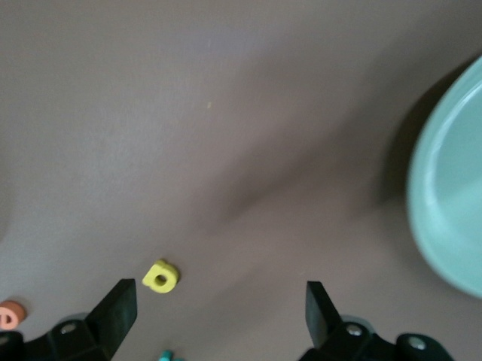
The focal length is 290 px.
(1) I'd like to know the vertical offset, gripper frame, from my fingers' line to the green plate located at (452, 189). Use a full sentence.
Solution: In the gripper frame, the vertical correction needed to align with the green plate located at (452, 189) is 50mm up.
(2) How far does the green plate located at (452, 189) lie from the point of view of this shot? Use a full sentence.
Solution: From where the picture was taken, the green plate located at (452, 189) is about 203mm away.
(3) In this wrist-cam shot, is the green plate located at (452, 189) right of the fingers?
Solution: yes
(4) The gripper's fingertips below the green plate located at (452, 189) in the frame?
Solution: Yes.
